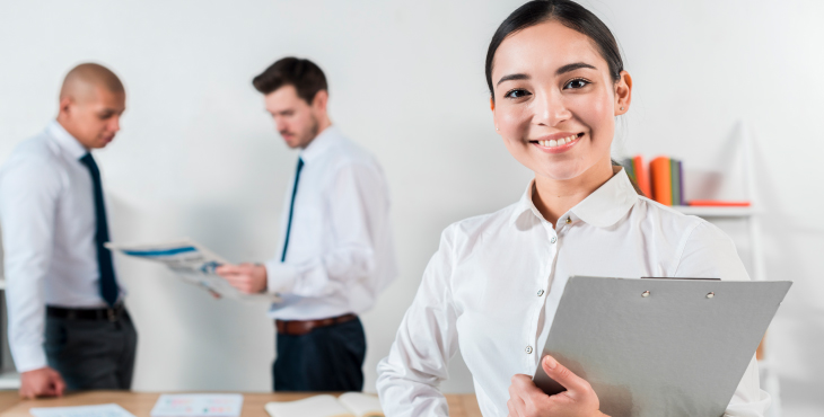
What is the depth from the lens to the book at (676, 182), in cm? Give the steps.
Edges: (676, 159), (678, 205)
Real span parallel to the image plane ≈ 19.4 cm
Apparent span = √((678 − 676)² + (205 − 159)²) = 46 px
Focal length ≈ 570 px
Depth = focal length × real span ÷ apparent span = 570 × 19.4 ÷ 46 = 240.4 cm
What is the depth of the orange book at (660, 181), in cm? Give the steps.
Edges: (660, 155), (662, 204)
Real span parallel to the image plane ≈ 20.4 cm
Apparent span = √((662 − 660)² + (204 − 155)²) = 49 px
Depth = focal length × real span ÷ apparent span = 570 × 20.4 ÷ 49 = 237.3 cm
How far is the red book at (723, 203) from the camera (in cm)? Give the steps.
Edges: (687, 202), (751, 203)
Real span parallel to the image plane ≈ 27.1 cm
Apparent span = √((751 − 687)² + (203 − 202)²) = 64 px
Depth = focal length × real span ÷ apparent span = 570 × 27.1 ÷ 64 = 241.4 cm
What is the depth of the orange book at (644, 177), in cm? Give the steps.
Edges: (639, 154), (646, 196)
Real span parallel to the image plane ≈ 17.8 cm
Apparent span = √((646 − 639)² + (196 − 154)²) = 43 px
Depth = focal length × real span ÷ apparent span = 570 × 17.8 ÷ 43 = 236.0 cm
